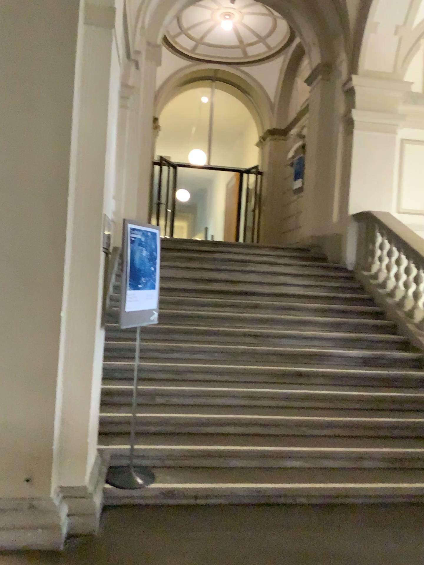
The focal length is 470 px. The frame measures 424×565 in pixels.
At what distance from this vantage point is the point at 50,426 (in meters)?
2.73

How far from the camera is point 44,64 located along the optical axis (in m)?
2.72

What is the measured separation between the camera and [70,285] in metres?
2.88

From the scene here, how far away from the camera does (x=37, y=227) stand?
2.71m

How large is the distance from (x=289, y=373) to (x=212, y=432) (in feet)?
3.82

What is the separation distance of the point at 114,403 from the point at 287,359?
1.87 meters

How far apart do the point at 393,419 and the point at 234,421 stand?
1453 millimetres

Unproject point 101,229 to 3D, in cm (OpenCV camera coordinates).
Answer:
(-70, -30, 301)

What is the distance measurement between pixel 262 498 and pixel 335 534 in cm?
55

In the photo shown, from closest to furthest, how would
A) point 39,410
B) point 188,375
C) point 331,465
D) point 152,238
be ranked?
point 39,410, point 152,238, point 331,465, point 188,375

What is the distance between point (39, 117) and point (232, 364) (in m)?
2.92

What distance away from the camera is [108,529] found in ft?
9.48

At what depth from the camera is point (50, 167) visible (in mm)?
2727

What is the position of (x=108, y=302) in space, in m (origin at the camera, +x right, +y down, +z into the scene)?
(-0.71, 0.18, 3.24)

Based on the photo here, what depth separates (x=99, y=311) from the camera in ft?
10.1

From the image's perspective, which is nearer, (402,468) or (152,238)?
(152,238)

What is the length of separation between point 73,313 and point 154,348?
1.93 metres

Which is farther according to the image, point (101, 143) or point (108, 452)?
point (108, 452)

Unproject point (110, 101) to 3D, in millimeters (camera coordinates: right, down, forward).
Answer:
(-643, -1117, 2996)

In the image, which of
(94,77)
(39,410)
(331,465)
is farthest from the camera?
(331,465)

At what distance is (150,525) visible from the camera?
2951mm

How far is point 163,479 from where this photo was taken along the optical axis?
334 centimetres

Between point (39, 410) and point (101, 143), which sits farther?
point (101, 143)
